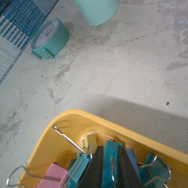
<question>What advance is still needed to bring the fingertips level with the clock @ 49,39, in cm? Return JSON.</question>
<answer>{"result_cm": 27.0}</answer>
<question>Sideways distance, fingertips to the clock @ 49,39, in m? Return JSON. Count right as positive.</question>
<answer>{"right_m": -0.174}</answer>
